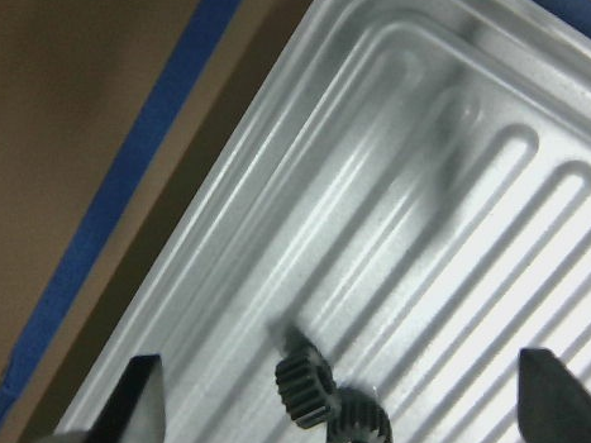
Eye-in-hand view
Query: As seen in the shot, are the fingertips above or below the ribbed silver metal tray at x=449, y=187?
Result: In the shot, the fingertips are below the ribbed silver metal tray at x=449, y=187.
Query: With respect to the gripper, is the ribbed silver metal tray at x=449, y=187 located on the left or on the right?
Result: Pretty sure it's right.
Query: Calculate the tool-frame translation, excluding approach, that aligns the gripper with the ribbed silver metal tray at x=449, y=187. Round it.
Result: Move 0.03 m right and 0.05 m up.
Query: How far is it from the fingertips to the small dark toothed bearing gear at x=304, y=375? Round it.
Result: Distance is 0.02 m.
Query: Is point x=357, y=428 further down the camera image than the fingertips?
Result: Yes.
